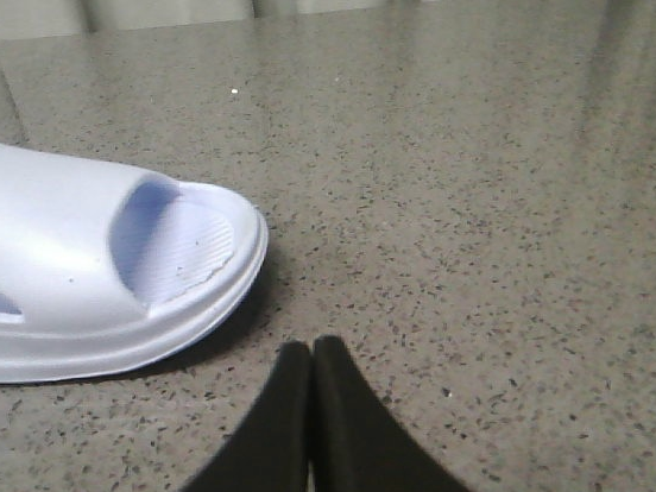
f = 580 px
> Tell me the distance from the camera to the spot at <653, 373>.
I'd say 180 mm.
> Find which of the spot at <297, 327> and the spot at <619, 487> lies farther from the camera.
It's the spot at <297, 327>.
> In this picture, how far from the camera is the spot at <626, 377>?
The spot at <626, 377> sits about 179 mm away.
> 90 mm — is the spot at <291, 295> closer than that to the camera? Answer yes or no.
No
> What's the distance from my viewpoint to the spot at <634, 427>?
About 165 mm.
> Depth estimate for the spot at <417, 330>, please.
200 mm or so.
